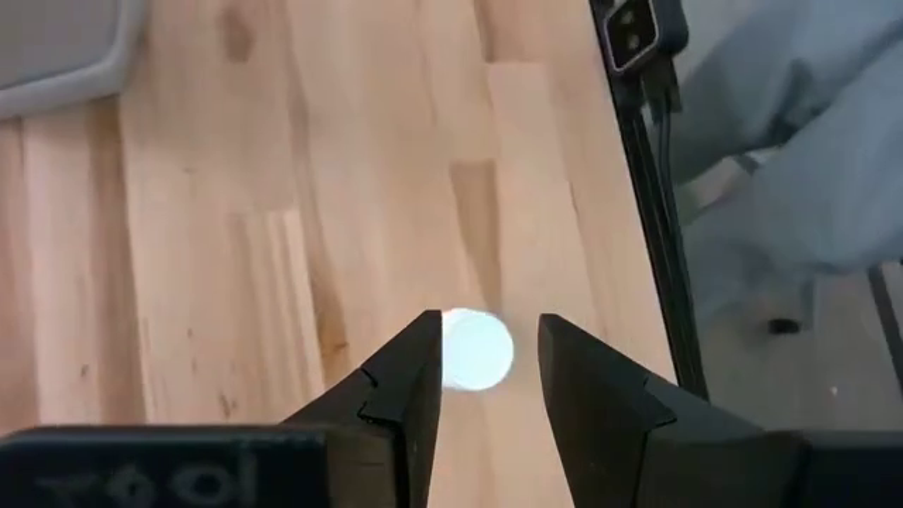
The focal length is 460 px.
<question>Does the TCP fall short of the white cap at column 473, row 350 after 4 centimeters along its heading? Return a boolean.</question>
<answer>true</answer>
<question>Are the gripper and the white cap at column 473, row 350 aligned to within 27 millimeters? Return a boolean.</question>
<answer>false</answer>
